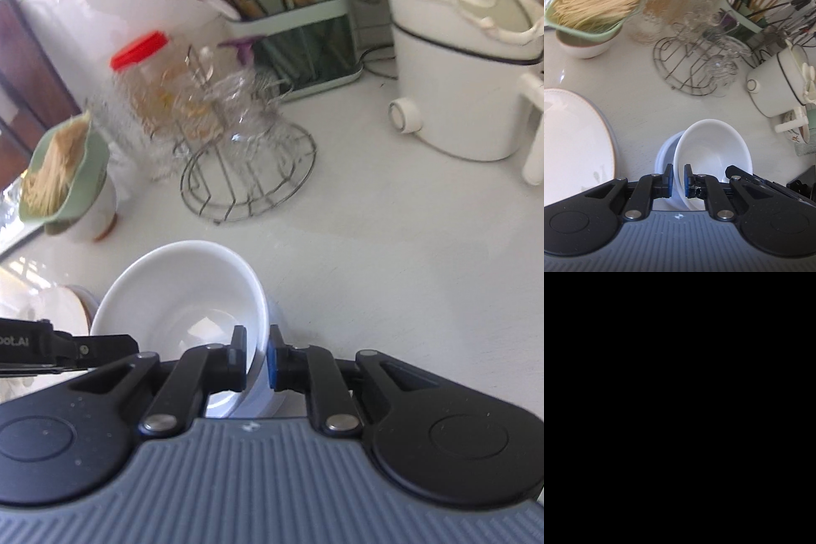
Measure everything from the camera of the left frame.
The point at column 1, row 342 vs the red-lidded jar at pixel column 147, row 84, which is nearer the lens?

point at column 1, row 342

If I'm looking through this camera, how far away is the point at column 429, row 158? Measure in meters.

0.292

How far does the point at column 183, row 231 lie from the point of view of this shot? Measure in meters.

0.339

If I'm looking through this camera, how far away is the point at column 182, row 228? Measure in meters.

0.341

